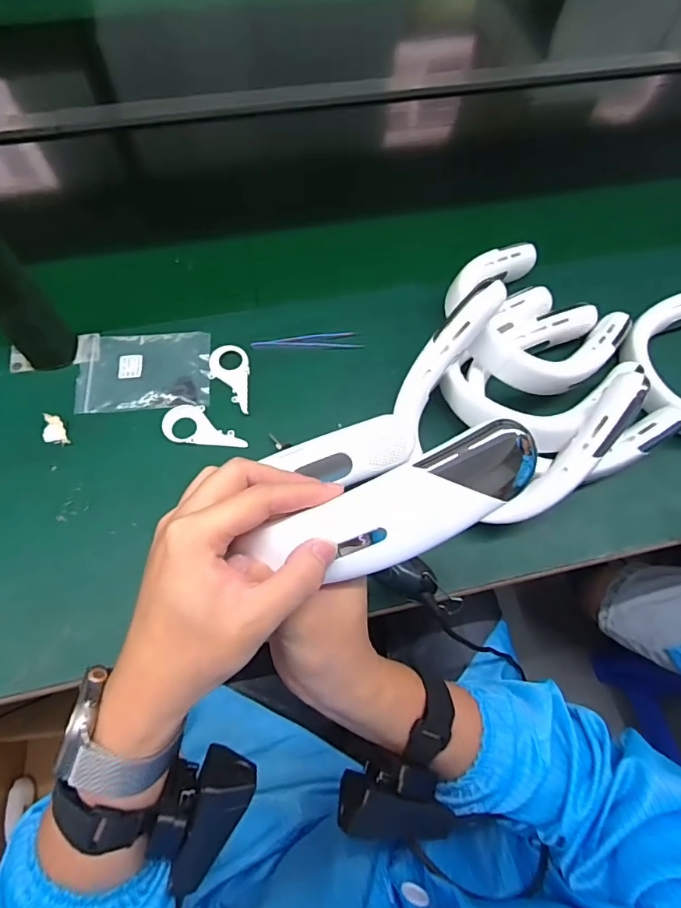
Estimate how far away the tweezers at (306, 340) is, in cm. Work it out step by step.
Edge pixels: (250, 344), (361, 344)
True span across the line of sight ≈ 13.5 cm
Span in the image = 361 − 250 = 111 px
Focal length ≈ 490 px
Distance = focal length × true span / span in the image = 490 × 13.5 / 111 = 59.6 cm
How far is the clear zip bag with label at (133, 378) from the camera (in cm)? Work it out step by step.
Edge pixels: (77, 376), (209, 372)
True span across the line of sight ≈ 15.4 cm
Span in the image = √((209 − 77)² + (376 − 372)²) = 132 px
Distance = focal length × true span / span in the image = 490 × 15.4 / 132 = 57.2 cm
